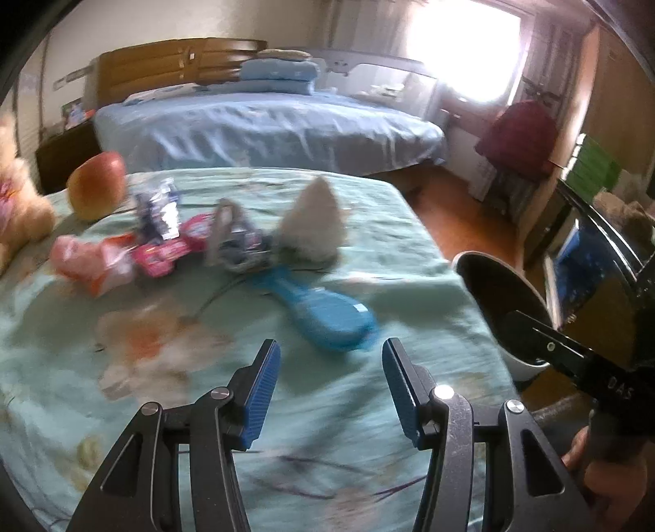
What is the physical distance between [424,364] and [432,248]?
154mm

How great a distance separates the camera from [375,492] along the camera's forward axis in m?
0.102

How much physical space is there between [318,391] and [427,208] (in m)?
1.604

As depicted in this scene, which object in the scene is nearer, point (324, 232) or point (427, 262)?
point (324, 232)

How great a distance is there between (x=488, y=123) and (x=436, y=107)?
32.53 inches

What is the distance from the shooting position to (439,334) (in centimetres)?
19.2

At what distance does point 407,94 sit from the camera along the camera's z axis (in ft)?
4.667

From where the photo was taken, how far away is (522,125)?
1240mm

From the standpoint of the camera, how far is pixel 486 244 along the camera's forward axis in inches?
55.03

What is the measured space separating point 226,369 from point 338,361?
0.237 ft

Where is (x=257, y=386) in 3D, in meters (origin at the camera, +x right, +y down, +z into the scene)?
(-0.026, 0.037, 0.080)

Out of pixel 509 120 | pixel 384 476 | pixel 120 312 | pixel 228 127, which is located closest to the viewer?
pixel 384 476

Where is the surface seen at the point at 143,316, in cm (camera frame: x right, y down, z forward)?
(-14.0, 2.7, 14.8)

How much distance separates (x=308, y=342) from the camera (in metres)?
0.166

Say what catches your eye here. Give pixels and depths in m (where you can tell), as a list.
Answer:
- crumpled white tissue (313, 221): 0.205 m
- TV cabinet (594, 254)
- apple (97, 190)
- blue bed (266, 131): 0.475 m
- orange-pink packet (92, 264)
- blue hairbrush (324, 311): 0.168 m

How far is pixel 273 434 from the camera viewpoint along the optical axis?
0.119 meters

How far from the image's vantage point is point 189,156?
362 millimetres

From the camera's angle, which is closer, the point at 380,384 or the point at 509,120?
the point at 380,384
